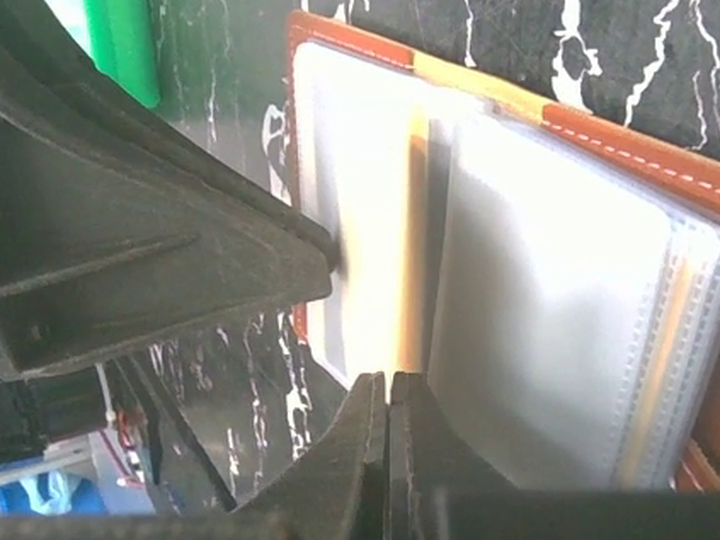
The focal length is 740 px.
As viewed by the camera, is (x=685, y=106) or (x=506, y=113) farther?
(x=506, y=113)

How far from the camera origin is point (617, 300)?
10.9cm

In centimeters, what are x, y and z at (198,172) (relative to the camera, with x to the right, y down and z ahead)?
(-4.0, -2.4, 18.6)

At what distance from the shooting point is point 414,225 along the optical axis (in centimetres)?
15.7

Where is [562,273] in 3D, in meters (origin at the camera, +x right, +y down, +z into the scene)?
(0.033, 0.001, 0.120)

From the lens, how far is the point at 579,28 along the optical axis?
12.6cm

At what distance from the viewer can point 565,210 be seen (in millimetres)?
117

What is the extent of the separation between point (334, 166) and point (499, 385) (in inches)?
2.85

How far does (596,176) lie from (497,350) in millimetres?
43

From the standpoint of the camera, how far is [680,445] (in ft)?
0.35

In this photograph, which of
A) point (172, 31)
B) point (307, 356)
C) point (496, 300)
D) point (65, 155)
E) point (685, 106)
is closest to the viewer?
point (685, 106)

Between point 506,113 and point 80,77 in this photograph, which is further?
point 80,77

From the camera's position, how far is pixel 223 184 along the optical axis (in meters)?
0.19

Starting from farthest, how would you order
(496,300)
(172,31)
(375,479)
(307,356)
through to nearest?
(172,31) > (307,356) > (496,300) > (375,479)

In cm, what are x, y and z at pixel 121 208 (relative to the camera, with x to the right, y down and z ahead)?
(-5.5, -1.4, 17.6)

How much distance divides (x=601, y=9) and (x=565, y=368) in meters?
0.06

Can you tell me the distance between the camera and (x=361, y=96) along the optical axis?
0.17 m

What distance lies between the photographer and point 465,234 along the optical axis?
0.14 meters

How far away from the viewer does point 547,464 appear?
0.13 m

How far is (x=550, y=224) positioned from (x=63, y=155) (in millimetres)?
110

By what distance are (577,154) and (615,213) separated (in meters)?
0.02

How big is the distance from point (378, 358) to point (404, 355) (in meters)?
0.01

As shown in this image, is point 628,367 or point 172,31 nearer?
point 628,367
